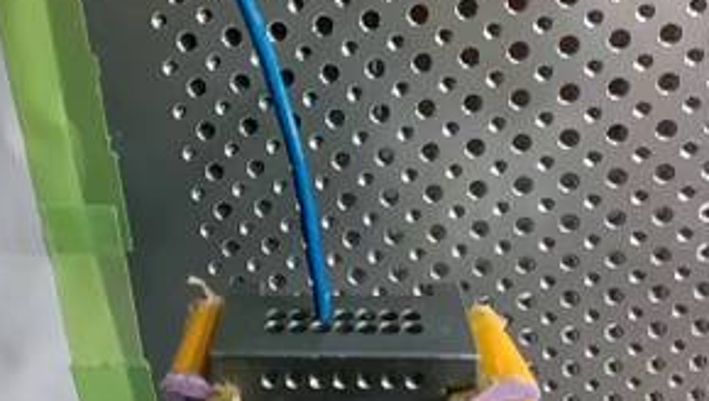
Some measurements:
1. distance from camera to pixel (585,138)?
Roughly 32.3 cm from the viewpoint.
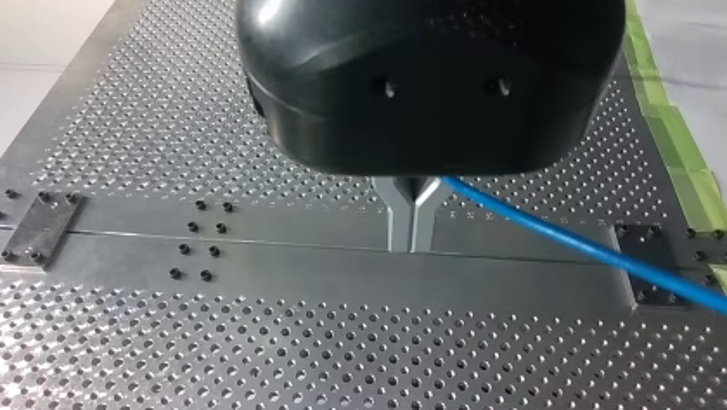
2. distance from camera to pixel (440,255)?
Roughly 53.9 cm from the viewpoint.
